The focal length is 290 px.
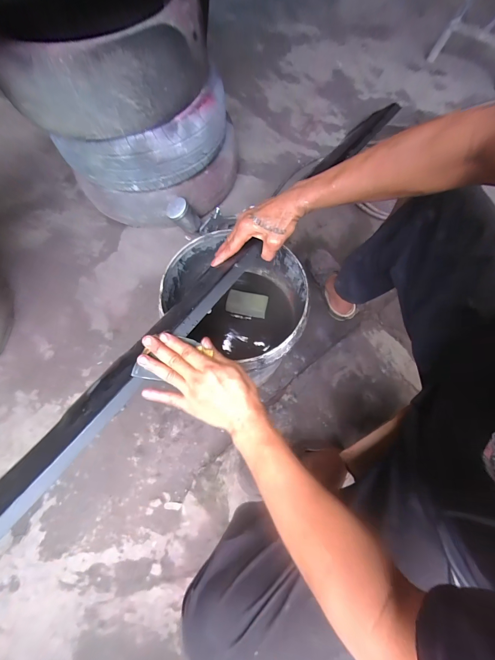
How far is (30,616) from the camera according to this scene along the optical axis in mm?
653

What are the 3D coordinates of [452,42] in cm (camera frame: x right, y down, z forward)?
(103.1, -144.7, 144.2)

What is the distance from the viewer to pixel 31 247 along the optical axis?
95.8 cm

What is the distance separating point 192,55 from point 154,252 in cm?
56.1

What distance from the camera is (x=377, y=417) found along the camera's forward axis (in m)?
0.781

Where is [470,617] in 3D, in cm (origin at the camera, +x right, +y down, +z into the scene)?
(14.6, 18.9, 18.8)

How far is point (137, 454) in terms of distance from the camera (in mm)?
788

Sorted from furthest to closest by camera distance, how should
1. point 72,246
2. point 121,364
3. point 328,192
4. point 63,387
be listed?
point 72,246 → point 63,387 → point 121,364 → point 328,192

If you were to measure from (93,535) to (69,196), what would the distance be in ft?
3.872

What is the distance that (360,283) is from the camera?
728 millimetres

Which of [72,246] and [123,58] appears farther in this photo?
[72,246]

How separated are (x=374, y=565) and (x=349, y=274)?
0.582 metres

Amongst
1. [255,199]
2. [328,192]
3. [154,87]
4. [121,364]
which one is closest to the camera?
[328,192]

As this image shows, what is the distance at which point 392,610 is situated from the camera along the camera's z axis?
0.234 m

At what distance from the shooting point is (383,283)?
72.4 cm

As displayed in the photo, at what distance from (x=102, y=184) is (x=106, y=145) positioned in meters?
0.158

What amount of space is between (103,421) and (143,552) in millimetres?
533

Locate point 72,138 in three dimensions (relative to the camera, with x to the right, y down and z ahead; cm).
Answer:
(-45.1, -49.2, 73.9)

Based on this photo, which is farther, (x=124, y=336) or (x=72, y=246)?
(x=72, y=246)

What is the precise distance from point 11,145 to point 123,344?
3.862 ft

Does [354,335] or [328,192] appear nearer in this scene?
[328,192]

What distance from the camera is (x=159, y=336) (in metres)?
0.406

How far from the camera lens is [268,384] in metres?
0.863
